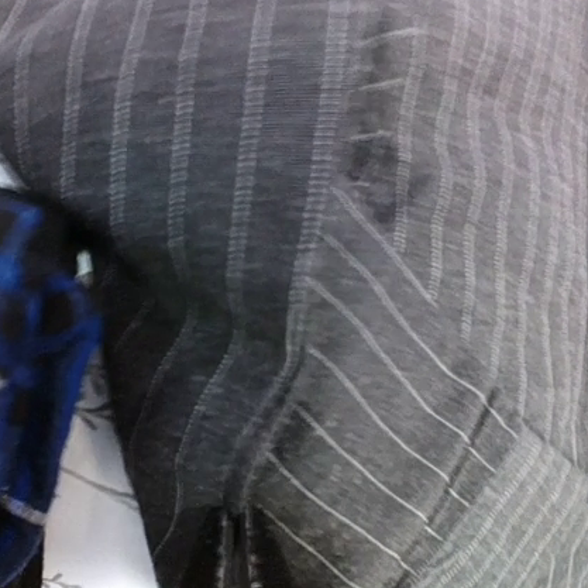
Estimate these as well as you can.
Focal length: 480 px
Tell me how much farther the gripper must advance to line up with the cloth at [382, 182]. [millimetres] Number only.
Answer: 49
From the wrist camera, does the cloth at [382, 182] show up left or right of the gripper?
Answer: right
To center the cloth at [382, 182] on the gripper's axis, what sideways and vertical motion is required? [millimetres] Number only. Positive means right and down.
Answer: 36, -61
